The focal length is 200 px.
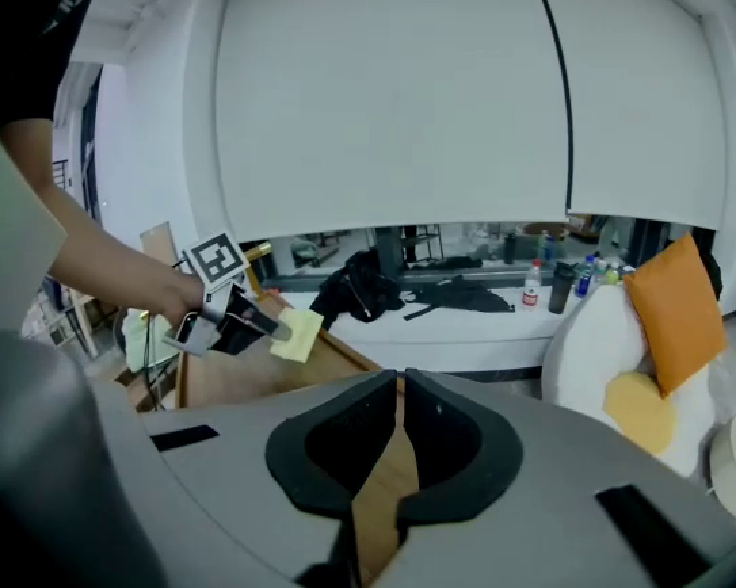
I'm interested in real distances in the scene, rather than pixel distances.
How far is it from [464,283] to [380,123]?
2.538ft

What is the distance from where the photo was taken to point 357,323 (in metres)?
0.91

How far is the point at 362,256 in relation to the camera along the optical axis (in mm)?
1096

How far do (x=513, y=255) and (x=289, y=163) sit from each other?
1424 mm

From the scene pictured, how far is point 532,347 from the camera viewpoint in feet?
2.37

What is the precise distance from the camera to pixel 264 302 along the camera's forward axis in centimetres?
55.4

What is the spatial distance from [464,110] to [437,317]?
845mm

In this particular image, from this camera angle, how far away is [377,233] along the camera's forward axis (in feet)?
3.01

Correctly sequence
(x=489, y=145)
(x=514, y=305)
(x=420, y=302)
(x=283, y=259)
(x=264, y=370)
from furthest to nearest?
(x=283, y=259)
(x=420, y=302)
(x=514, y=305)
(x=489, y=145)
(x=264, y=370)

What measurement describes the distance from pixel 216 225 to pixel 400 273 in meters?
1.07

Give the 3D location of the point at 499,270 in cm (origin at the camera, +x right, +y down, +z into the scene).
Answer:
(74.0, -12.4, 100.9)

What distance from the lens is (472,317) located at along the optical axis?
77.9 cm

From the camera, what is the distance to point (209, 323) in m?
0.23

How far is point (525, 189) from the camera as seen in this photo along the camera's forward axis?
604 mm

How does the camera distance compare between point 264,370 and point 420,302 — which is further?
point 420,302

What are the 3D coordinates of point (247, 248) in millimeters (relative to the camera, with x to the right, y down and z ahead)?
(-771, -271, 1214)

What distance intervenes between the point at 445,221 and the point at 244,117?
1122 millimetres

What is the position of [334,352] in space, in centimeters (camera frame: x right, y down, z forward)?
(-5.3, 9.1, 31.7)

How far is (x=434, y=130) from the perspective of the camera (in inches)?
23.86

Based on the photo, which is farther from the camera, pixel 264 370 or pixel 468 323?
pixel 468 323

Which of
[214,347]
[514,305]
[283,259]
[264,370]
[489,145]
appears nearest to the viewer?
[214,347]

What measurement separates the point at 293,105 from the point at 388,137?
477 mm

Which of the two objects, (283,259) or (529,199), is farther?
(283,259)
